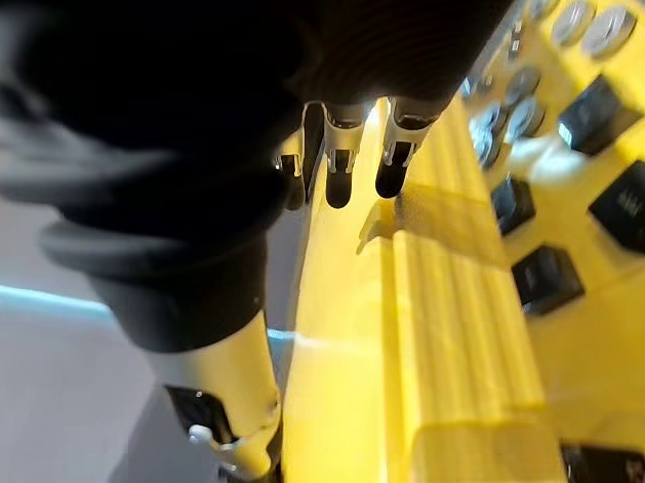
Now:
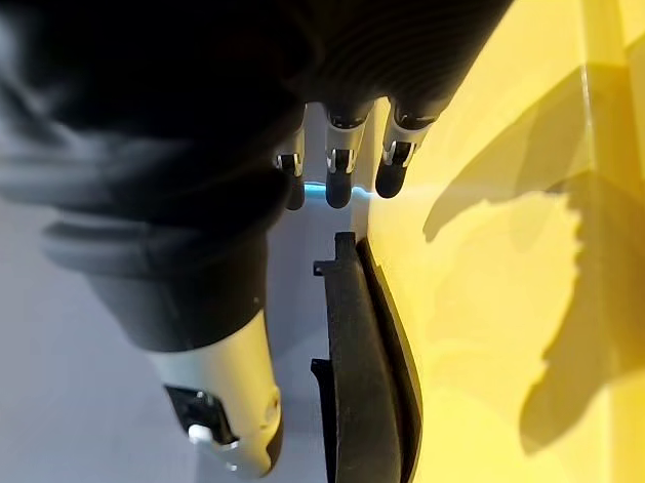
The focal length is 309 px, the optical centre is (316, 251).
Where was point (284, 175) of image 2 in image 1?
on the gripper
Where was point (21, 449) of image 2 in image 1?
out of view
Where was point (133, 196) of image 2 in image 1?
on the gripper
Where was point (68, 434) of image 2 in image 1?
out of view
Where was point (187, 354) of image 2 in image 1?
on the gripper
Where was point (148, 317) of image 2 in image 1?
on the gripper
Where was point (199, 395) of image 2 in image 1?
on the gripper
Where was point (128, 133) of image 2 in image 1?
on the gripper
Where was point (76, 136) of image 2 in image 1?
on the gripper
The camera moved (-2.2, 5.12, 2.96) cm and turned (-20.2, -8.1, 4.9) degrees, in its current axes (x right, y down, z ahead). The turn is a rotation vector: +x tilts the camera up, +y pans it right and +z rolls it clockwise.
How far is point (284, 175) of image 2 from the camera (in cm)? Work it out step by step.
Match in image 1: it moves with the camera, so can't triangulate
Depth by eye ≈ 6.7 cm
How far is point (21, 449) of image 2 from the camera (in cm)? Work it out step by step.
Match in image 1: out of view, so can't triangulate
Depth by eye ≈ 69.8 cm
